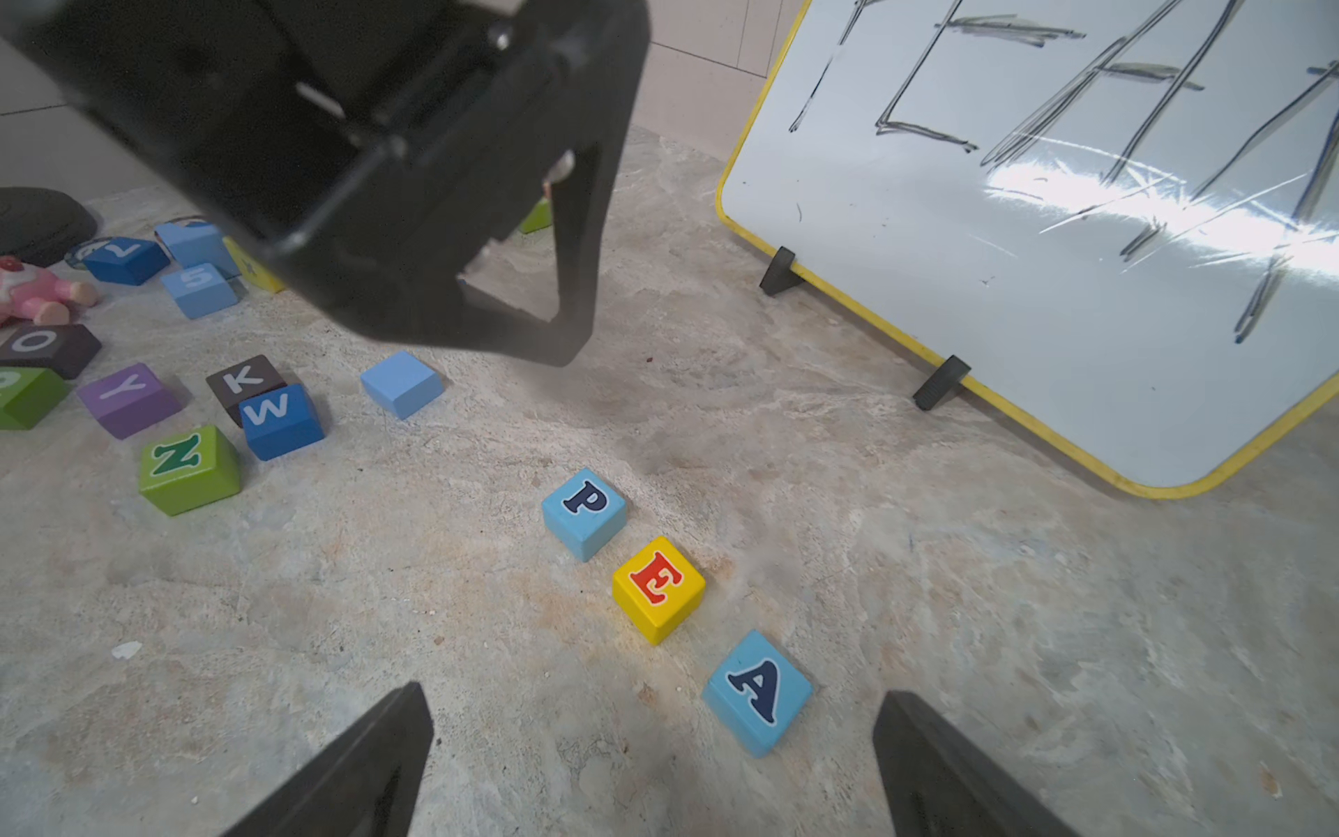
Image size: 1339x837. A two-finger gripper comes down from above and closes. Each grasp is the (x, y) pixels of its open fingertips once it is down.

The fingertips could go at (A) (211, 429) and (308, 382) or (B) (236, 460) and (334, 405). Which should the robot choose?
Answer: A

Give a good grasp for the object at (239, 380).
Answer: [[206, 418], [330, 389]]

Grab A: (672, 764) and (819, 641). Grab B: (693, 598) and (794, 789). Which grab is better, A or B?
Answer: A

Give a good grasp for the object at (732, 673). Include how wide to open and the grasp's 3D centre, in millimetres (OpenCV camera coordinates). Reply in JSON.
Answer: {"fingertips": [[709, 754], [788, 648]], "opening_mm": 51, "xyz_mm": [41, 93, 186]}

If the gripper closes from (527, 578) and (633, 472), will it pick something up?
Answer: Yes

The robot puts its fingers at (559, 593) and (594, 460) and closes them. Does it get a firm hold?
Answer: Yes

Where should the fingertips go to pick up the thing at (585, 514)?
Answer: [[550, 490], [624, 556]]

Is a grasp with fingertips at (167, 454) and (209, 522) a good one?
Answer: Yes

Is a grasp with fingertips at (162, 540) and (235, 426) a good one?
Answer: Yes

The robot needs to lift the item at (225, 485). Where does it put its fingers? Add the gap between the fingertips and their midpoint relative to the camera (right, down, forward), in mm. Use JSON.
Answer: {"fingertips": [[136, 502], [262, 457]], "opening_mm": 52, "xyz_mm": [-223, 15, 234]}

